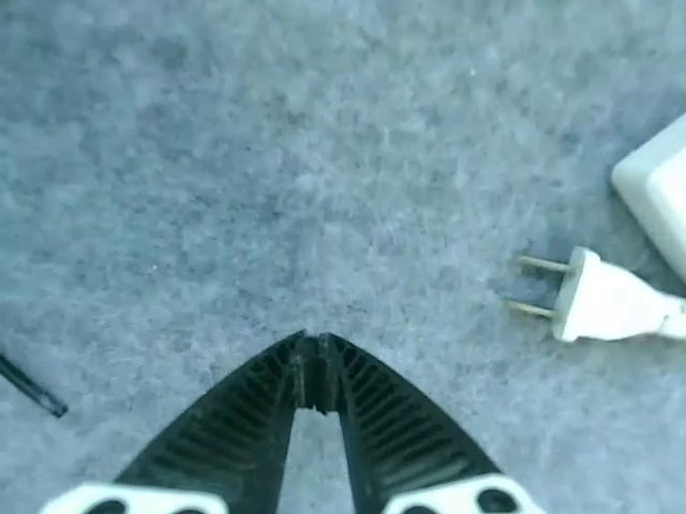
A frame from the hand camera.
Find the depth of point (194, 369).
13.7 centimeters.
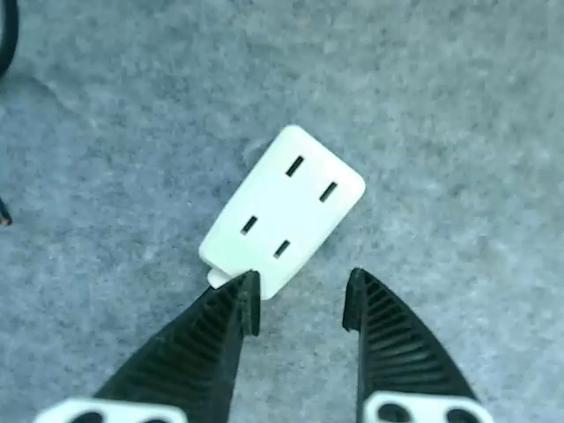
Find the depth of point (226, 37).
12.4 centimeters.
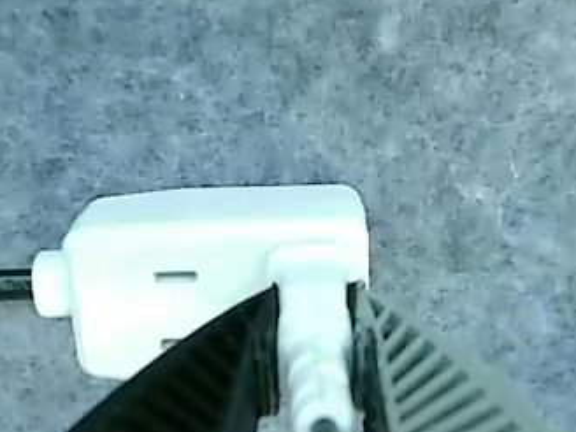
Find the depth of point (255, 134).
11.0 centimeters.
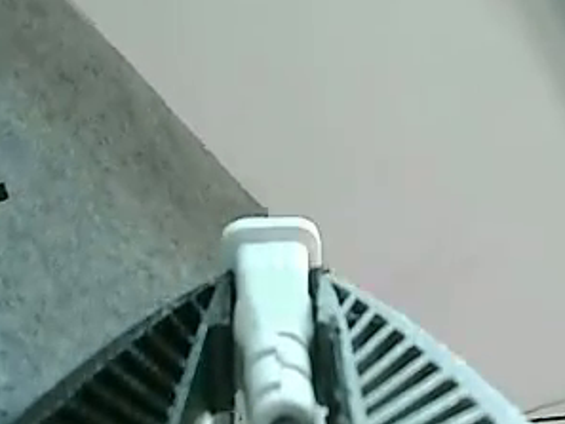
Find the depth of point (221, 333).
11.9 centimeters.
